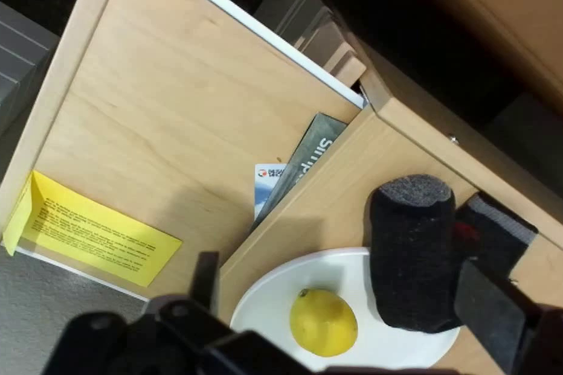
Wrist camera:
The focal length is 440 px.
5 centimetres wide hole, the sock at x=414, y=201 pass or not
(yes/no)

No.

